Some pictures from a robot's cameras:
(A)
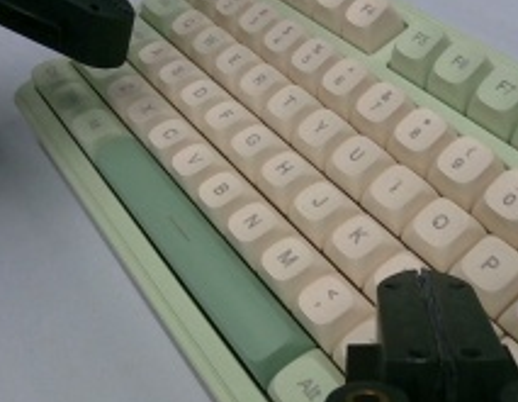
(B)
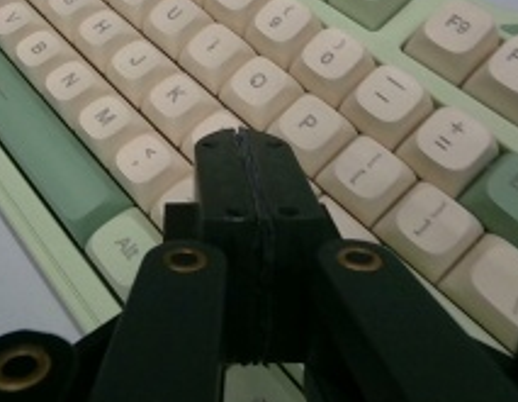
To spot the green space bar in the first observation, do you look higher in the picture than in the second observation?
no
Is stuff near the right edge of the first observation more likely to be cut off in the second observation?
no
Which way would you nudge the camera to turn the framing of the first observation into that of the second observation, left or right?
right
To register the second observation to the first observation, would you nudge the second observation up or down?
down
